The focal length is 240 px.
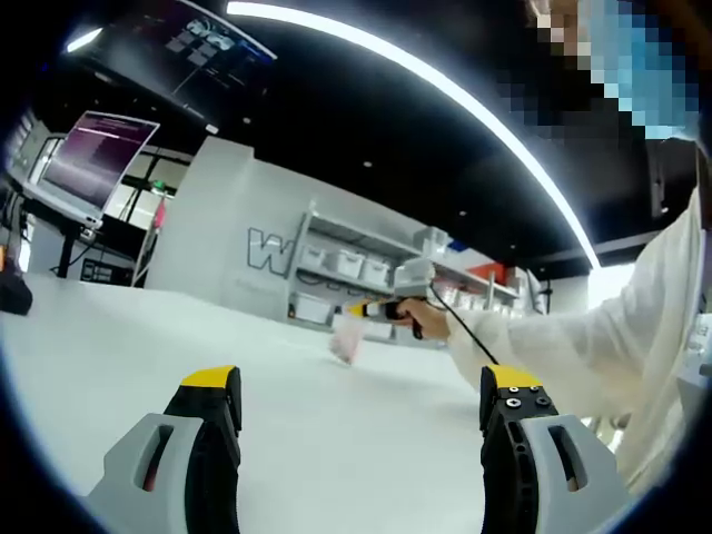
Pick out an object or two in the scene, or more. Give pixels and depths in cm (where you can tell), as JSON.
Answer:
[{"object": "small pinkish translucent bag", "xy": [346, 345], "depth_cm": 48.1}, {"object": "white coat", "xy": [623, 334]}, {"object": "white table", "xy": [167, 356], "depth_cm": 20.3}]

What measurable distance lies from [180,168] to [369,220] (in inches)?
124.54

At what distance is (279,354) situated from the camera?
45.7 centimetres

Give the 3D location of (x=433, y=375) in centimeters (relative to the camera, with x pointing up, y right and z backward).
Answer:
(-29.3, 19.7, -56.7)

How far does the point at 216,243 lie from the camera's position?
7.825ft

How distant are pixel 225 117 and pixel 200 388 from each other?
332.5cm

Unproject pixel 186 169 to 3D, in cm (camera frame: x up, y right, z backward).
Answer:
(150.7, -269.7, -269.5)

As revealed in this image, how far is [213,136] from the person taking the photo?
2359 millimetres

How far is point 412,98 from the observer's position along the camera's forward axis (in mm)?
1874

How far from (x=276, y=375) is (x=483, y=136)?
110.96 inches

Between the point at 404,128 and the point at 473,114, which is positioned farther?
the point at 404,128

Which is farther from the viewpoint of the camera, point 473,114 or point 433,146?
point 433,146

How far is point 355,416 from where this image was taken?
22.9cm

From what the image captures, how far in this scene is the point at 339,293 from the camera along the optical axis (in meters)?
3.082

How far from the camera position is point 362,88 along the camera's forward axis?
185.7 centimetres

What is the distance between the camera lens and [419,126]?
2177 mm

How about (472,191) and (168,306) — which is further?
(472,191)

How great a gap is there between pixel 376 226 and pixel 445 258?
3.701 ft
